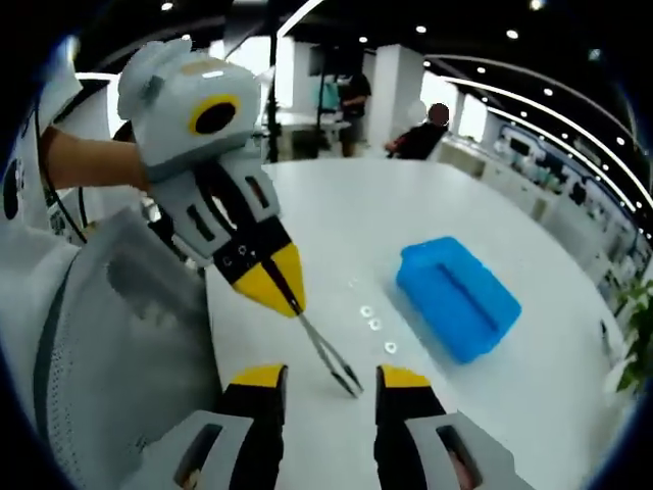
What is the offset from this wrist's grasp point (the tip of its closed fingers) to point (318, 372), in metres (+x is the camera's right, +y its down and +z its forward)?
(-0.015, 0.053, 0.075)

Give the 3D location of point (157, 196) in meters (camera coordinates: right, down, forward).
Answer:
(-0.103, -0.038, 0.095)

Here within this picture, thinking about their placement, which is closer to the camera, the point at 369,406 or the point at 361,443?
the point at 361,443

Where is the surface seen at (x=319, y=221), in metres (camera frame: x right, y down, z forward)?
(-0.018, -0.074, 0.409)

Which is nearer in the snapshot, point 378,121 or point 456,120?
point 378,121

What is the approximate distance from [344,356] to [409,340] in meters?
0.082

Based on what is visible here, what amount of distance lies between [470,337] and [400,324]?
0.298 ft

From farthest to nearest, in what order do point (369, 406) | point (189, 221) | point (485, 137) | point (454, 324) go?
point (485, 137), point (454, 324), point (369, 406), point (189, 221)

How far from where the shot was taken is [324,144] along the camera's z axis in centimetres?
213.3

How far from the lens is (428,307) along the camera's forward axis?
0.811 ft

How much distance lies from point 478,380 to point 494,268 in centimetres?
25.6

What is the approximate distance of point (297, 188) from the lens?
52.0 cm

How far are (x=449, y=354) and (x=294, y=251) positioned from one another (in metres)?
0.222

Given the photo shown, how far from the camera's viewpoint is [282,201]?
0.462 metres

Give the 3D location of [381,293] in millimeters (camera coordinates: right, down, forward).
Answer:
(70, 46, 286)

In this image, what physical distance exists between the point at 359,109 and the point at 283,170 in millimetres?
2058

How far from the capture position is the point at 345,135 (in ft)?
7.591

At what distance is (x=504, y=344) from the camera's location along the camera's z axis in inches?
8.71

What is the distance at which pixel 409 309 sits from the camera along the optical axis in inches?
10.51

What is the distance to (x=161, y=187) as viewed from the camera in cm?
9.7

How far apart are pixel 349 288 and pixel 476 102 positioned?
643.2 centimetres

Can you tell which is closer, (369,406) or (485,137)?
(369,406)

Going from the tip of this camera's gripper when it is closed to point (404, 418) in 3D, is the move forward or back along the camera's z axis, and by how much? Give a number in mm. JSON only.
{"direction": "back", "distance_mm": 67}

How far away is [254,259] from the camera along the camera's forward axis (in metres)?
0.128

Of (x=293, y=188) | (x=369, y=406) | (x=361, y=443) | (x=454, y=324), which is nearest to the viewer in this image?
(x=361, y=443)

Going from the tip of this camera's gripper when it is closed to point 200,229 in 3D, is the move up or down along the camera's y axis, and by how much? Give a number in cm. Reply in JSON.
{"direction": "up", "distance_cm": 8.1}

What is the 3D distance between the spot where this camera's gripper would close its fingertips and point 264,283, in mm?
65
